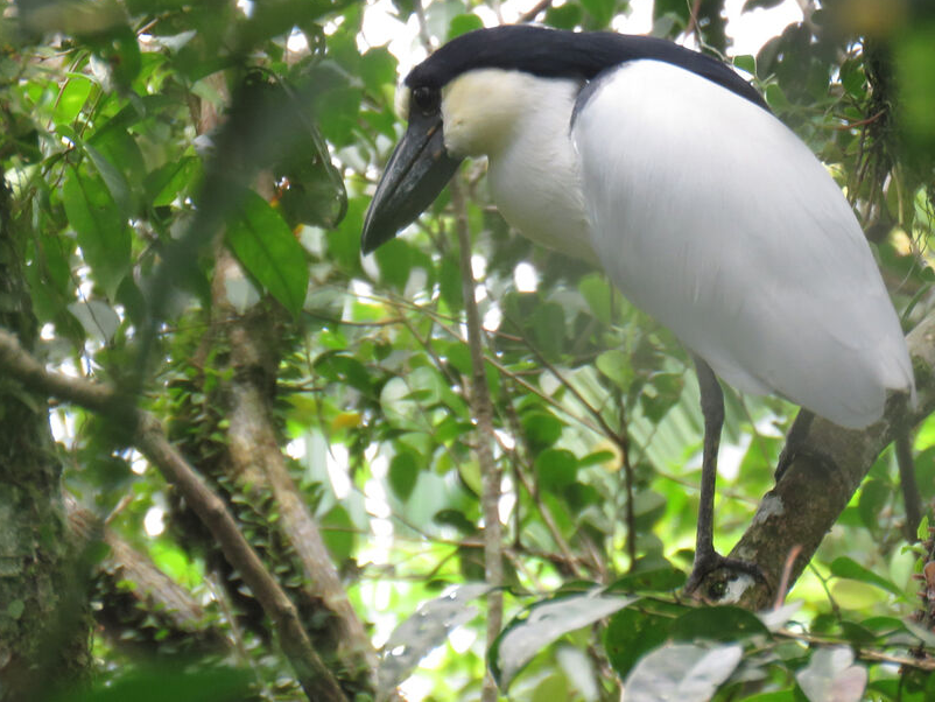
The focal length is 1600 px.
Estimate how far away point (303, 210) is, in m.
0.847
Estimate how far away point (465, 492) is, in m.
1.030
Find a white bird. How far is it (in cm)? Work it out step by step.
Location: (662, 212)
Endpoints: (438, 50), (911, 390)
Apparent span = sqrt((911 - 438)^2 + (390 - 50)^2) = 583 px
Actual span: about 31.0 cm
Distance from the camera = focal length * actual span / apparent span = 1600 * 31.0 / 583 = 85.1 cm
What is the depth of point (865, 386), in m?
0.788
